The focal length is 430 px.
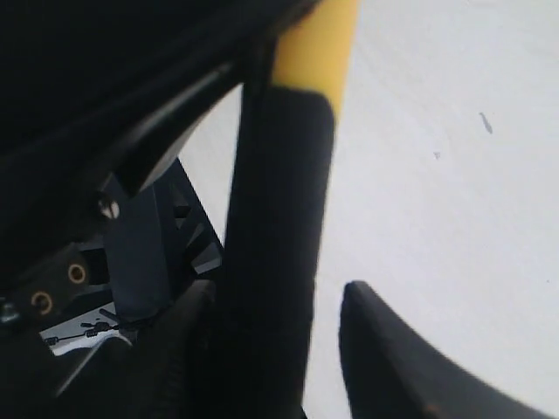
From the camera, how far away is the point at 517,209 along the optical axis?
0.778 feet

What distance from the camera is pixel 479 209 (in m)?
0.249

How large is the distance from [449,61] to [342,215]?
0.118m

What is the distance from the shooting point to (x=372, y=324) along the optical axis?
0.301ft

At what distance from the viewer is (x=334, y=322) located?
30.0 cm

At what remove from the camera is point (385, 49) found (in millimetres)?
290

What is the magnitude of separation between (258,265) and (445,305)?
212 millimetres

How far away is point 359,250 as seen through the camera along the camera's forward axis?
29.2cm

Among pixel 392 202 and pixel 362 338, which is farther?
pixel 392 202

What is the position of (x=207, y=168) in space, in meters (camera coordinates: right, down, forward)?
(-0.063, -0.023, 0.387)

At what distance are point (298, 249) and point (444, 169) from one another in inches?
8.10

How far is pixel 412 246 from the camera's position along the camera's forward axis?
271mm

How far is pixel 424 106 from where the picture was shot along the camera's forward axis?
10.68 inches

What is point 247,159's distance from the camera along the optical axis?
8.0 cm

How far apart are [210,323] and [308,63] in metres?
0.062

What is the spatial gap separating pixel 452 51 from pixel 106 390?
26.4 centimetres

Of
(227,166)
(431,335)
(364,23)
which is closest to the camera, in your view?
(431,335)

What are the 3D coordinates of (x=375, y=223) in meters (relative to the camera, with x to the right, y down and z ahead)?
(0.065, 0.020, 0.286)

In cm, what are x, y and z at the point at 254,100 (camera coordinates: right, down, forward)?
(-0.4, -1.7, 7.9)

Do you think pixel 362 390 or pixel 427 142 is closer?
pixel 362 390

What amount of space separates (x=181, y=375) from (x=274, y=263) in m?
0.027

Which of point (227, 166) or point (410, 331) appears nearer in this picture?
point (410, 331)

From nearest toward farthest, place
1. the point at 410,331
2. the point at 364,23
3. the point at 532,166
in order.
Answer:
the point at 410,331 → the point at 532,166 → the point at 364,23
